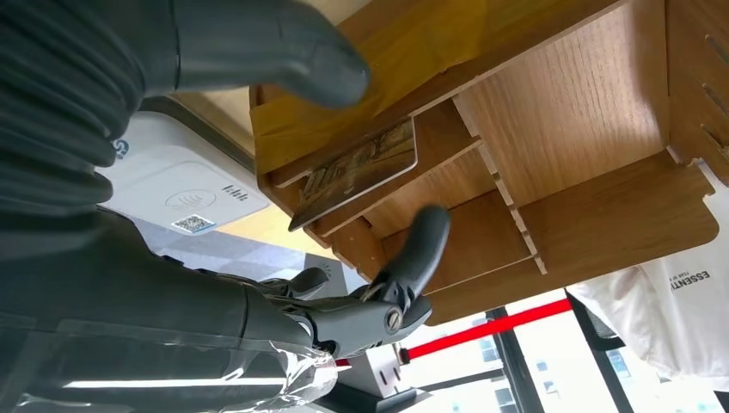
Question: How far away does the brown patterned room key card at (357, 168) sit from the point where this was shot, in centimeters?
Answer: about 14.5 centimeters

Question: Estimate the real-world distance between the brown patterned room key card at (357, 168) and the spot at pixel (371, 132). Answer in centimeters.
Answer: about 2.5 centimeters

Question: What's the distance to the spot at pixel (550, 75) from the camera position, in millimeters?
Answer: about 187 millimeters

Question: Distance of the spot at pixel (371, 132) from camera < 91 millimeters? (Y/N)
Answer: N

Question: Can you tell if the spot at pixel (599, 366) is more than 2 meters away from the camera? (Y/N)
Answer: Y

